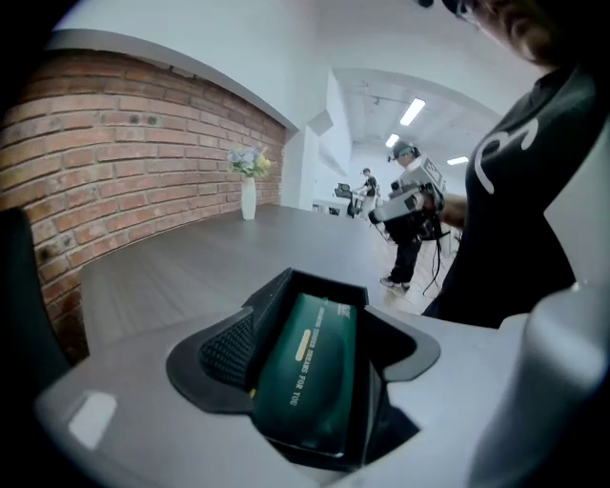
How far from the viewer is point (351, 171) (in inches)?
189.91

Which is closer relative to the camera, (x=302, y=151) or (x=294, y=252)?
(x=294, y=252)

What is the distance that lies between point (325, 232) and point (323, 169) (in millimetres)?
2445

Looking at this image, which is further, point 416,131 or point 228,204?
point 416,131

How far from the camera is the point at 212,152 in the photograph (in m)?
0.556

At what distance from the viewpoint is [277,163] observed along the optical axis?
1129 mm

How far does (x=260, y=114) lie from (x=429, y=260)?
3.433 metres

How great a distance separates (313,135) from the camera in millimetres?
1176

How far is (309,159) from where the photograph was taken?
1.244 meters

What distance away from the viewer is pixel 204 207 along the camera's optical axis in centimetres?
61.0

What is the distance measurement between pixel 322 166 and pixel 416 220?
2747 millimetres

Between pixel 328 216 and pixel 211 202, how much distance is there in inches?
28.86

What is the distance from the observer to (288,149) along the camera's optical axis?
115.1 centimetres

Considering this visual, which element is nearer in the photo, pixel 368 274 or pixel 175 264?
pixel 175 264

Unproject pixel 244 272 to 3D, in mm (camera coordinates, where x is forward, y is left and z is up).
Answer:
(333, 156, -75)

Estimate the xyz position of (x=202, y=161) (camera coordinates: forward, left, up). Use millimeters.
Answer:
(526, 487, 374)

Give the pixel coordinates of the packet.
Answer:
[306,371]

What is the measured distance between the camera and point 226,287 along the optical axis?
27.5 cm

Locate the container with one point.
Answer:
[315, 282]
